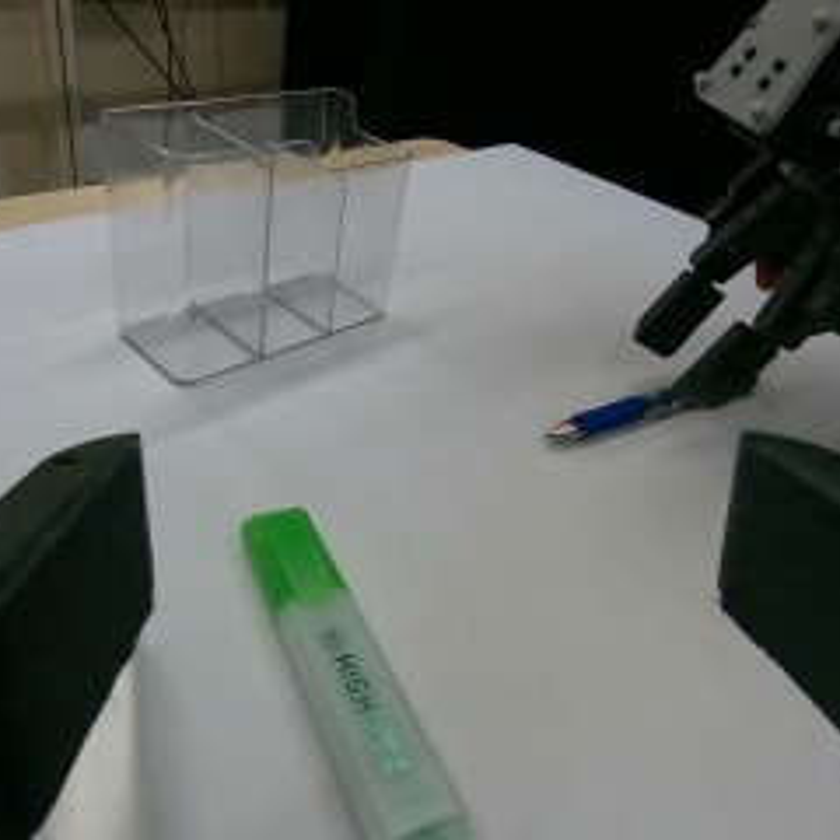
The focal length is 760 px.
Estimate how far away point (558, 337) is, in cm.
41.3
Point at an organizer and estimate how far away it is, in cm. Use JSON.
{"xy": [250, 225], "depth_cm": 30.9}
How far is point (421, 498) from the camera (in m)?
0.294
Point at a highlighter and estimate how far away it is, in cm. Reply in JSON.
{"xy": [344, 673], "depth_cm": 21.0}
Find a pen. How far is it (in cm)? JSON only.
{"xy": [607, 418], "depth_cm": 33.8}
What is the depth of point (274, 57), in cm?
168.7
